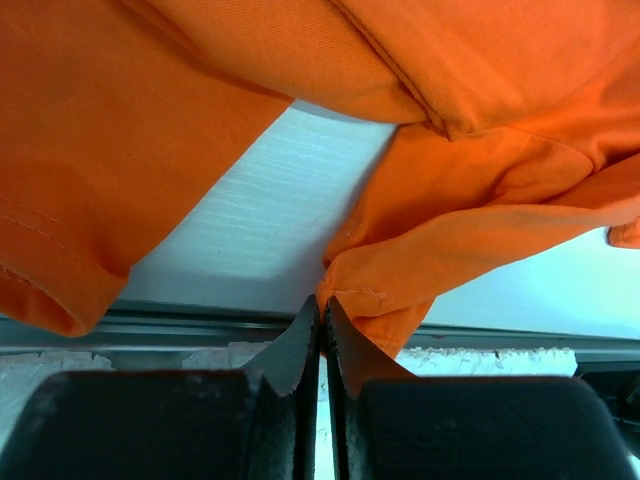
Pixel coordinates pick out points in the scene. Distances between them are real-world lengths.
Question: Pixel (117, 263) is how far from pixel (468, 154)?
Answer: 0.135 m

Question: Is the distance from the camera to pixel (468, 154) greater than the distance to pixel (198, 31)?
Answer: yes

Question: Say the depth of pixel (460, 163).
Answer: 0.161 m

Question: How much extra depth does pixel (288, 221) have over pixel (116, 159)?
Answer: 0.037 m

